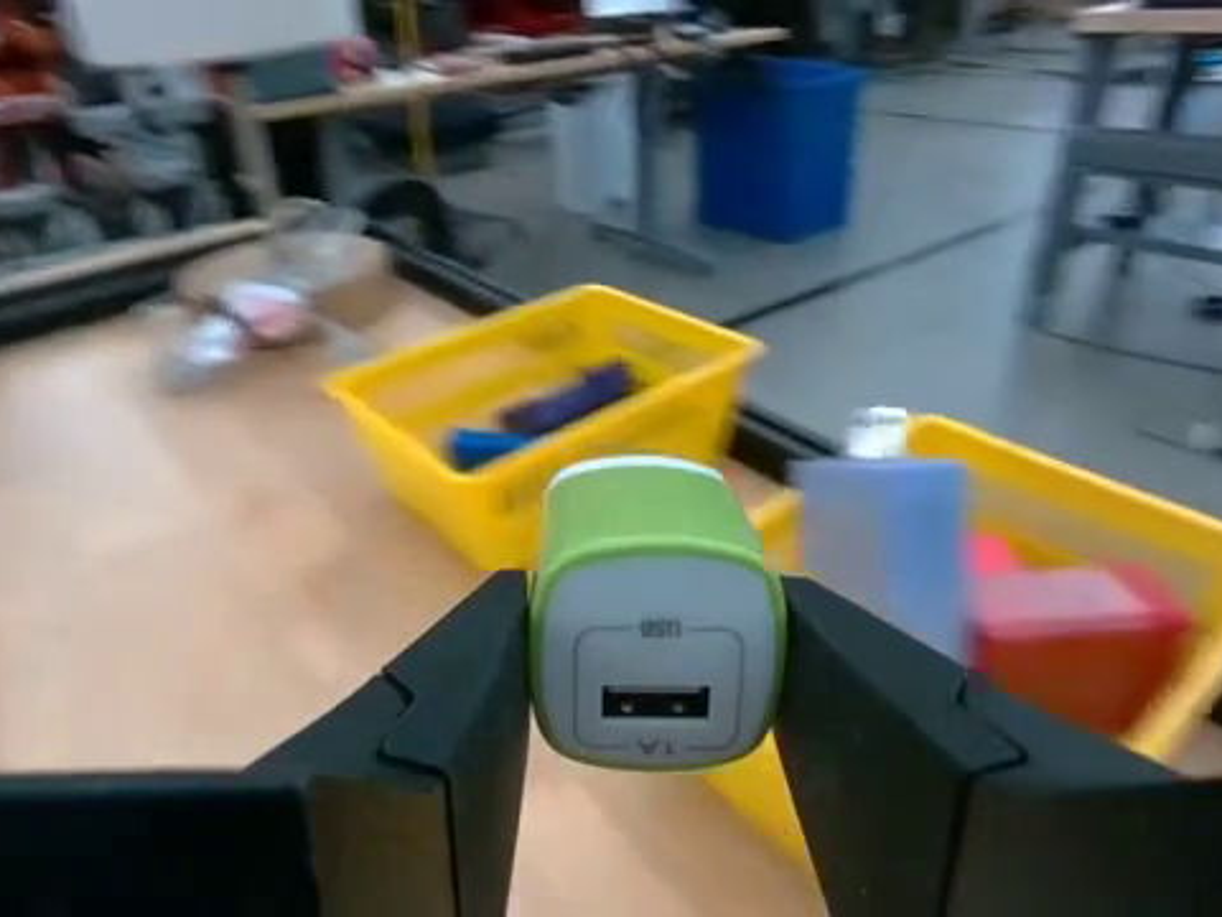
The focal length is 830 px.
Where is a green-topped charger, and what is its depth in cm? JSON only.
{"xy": [655, 612], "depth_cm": 9.1}
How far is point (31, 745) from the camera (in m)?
0.270
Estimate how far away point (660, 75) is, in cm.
298.2
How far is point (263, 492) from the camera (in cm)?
39.0
